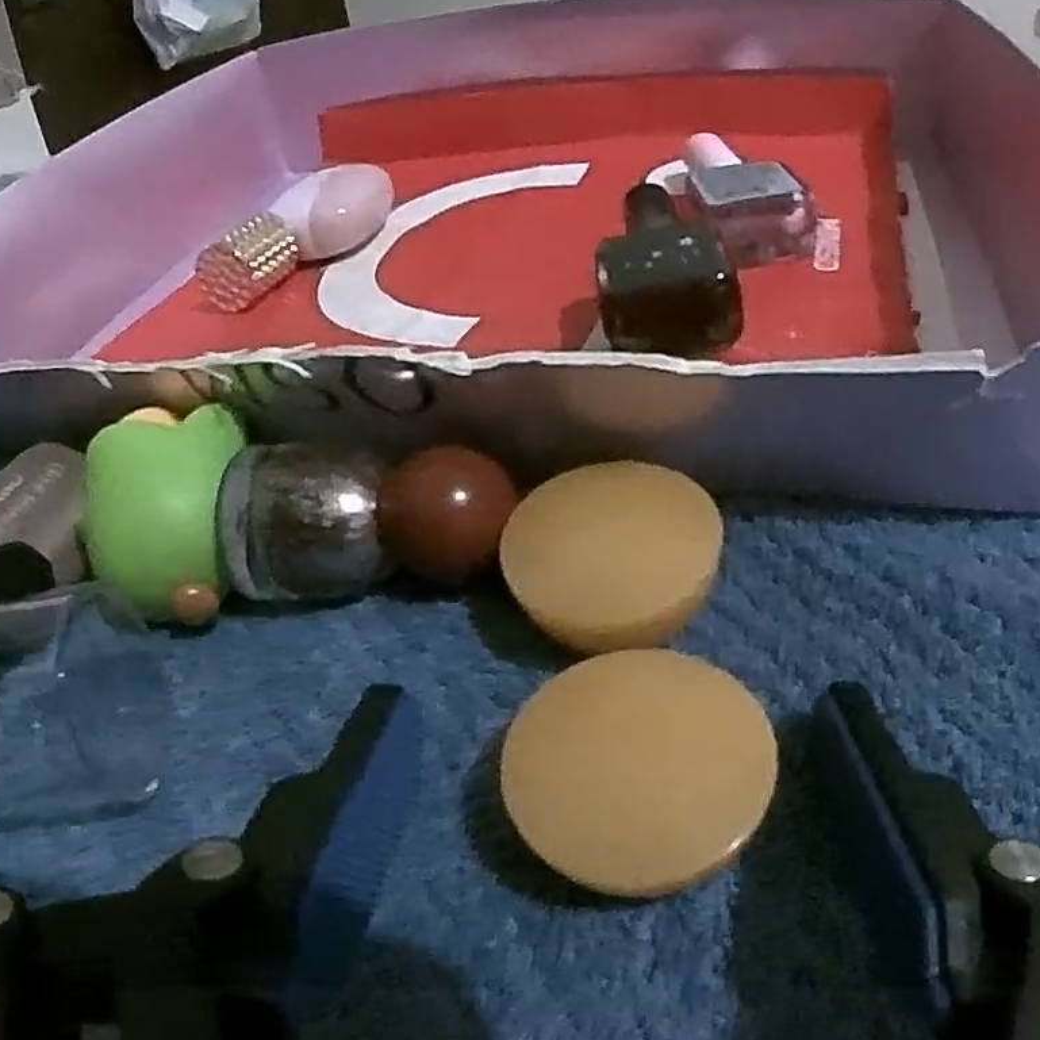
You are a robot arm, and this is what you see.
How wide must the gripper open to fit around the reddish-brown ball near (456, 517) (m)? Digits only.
0.024
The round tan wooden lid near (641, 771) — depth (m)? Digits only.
0.106
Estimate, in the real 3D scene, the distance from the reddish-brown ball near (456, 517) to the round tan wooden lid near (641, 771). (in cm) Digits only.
6.0
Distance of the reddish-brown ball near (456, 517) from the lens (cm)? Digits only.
14.6
